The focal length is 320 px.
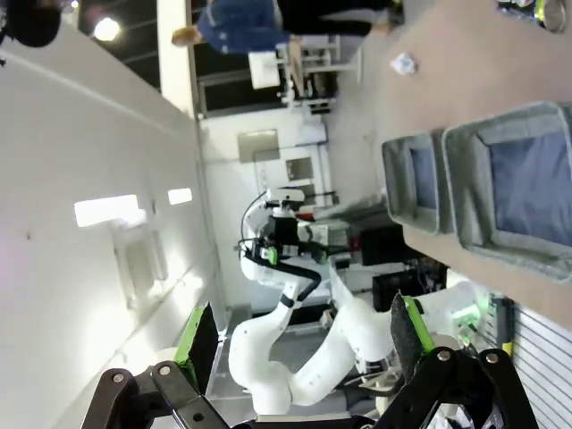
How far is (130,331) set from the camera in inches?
97.04

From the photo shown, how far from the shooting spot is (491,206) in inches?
20.33

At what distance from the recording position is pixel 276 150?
6145 millimetres

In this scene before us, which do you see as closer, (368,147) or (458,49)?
(458,49)

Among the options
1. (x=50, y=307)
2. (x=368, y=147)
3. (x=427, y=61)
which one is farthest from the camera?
(x=368, y=147)

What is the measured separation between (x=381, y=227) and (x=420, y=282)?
98.6 centimetres

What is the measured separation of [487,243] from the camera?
20.43 inches

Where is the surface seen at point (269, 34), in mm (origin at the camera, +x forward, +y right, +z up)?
(2163, -114, 1395)

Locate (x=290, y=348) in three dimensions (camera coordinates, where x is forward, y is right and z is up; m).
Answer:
(5.154, 0.099, -2.062)

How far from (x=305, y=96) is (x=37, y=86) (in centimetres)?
408.7

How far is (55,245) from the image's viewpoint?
68.41 inches

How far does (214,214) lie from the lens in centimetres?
615.3

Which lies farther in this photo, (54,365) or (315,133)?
(315,133)

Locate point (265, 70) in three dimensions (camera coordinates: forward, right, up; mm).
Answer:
(4787, -298, 2394)

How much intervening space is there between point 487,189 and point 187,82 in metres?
6.006

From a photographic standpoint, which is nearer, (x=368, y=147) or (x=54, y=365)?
(x=54, y=365)

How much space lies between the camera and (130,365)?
2274 mm

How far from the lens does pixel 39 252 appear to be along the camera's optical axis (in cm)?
156.5

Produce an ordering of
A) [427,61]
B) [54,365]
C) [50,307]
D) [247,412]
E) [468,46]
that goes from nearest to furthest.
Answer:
[468,46]
[427,61]
[54,365]
[50,307]
[247,412]

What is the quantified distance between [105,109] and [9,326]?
2.165 m

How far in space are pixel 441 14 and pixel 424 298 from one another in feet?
2.403

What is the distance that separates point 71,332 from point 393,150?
205.4 centimetres

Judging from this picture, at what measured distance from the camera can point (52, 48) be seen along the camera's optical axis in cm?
170.1
